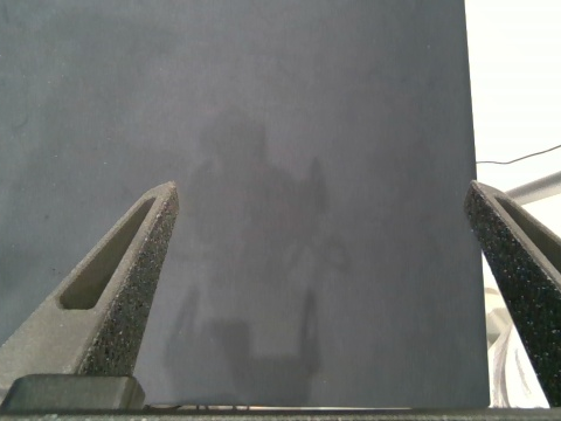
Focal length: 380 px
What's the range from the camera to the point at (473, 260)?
38.5 centimeters.
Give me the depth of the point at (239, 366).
32.0 centimeters.
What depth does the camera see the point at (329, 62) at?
40.5 centimeters.
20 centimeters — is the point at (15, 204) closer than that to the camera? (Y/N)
N.
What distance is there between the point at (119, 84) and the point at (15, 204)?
13.7 centimeters.
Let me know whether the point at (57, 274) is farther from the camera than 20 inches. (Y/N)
N.
